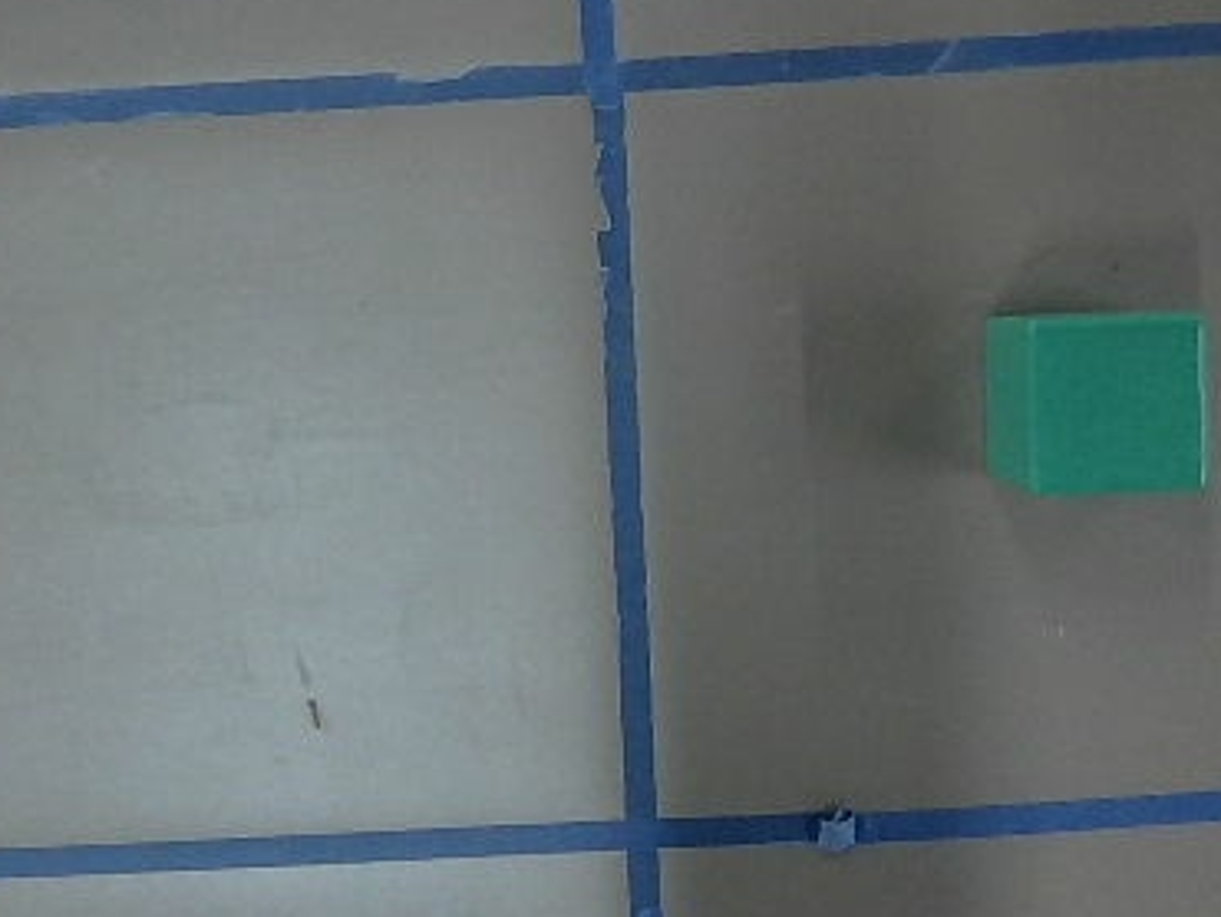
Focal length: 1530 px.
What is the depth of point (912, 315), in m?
0.471
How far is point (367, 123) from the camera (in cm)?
46.9
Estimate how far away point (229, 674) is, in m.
0.487
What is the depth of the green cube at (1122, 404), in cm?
42.1
